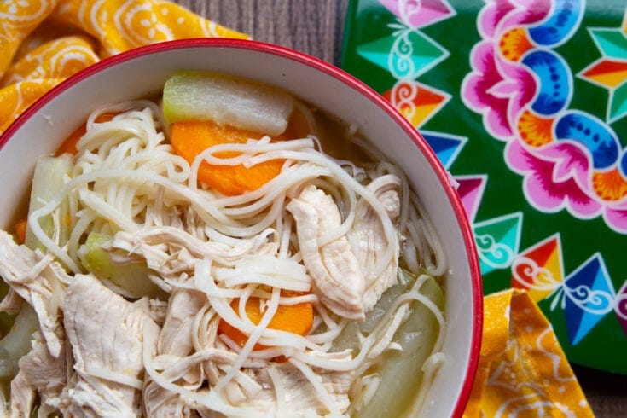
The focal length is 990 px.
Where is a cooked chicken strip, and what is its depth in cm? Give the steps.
Pixel: (104, 348)
Opposite edges: (95, 278), (111, 415)
Span in pixels = √((111 - 95)² + (415 - 278)²) = 138 px
Real span ≈ 4.4 cm
Depth = focal length × real span / span in pixels = 990 × 4.4 / 138 = 31.6 cm
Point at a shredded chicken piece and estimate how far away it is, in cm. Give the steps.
Pixel: (376, 239)
Opposite edges: (368, 310), (381, 176)
Span in pixels = √((381 - 368)² + (310 - 176)²) = 135 px
Real span ≈ 4.6 cm
Depth = focal length × real span / span in pixels = 990 × 4.6 / 135 = 33.7 cm
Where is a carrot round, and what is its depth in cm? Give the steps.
Pixel: (217, 173)
Opposite edges: (171, 126), (265, 182)
Span in pixels = √((265 - 171)² + (182 - 126)²) = 109 px
Real span ≈ 3.7 cm
Depth = focal length × real span / span in pixels = 990 × 3.7 / 109 = 33.6 cm
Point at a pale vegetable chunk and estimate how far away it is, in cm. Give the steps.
Pixel: (226, 101)
Opposite edges: (163, 91), (291, 112)
Span in pixels = √((291 - 163)² + (112 - 91)²) = 130 px
Real span ≈ 4.4 cm
Depth = focal length × real span / span in pixels = 990 × 4.4 / 130 = 33.5 cm
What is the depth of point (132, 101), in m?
0.346
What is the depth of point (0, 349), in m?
0.330
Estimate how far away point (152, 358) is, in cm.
32.0
